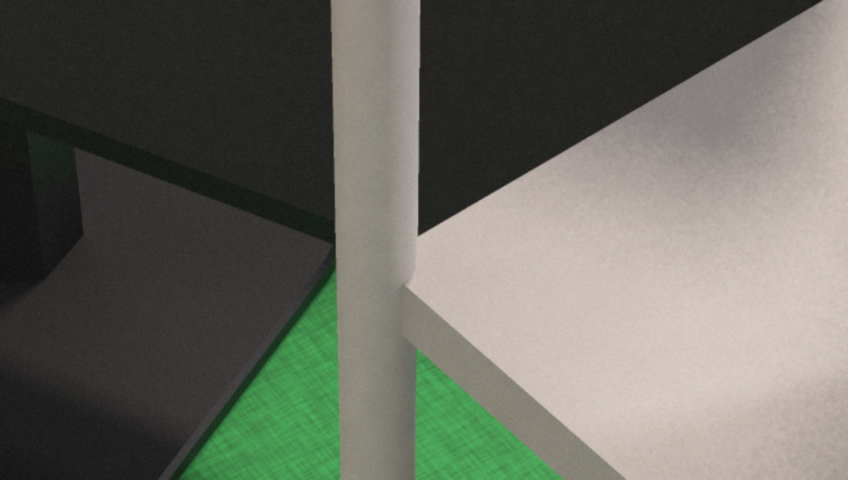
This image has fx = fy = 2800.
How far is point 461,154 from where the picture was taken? 31.7 in
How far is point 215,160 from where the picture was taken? 33.9 in
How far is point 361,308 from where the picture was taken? 23.4 in
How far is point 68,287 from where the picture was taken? 37.8 in
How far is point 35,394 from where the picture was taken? 36.4 in
